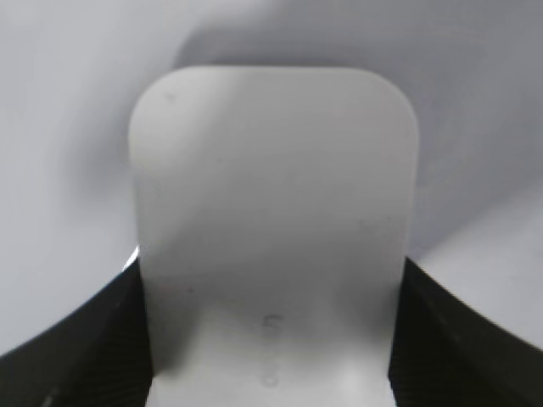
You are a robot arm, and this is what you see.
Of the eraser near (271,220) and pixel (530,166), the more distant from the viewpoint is pixel (530,166).
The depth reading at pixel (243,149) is 4 inches.
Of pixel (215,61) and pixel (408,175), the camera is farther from pixel (215,61).
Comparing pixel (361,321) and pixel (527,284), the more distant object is pixel (527,284).
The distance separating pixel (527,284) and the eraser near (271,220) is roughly 4 inches.
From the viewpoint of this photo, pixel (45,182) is 5 inches away.
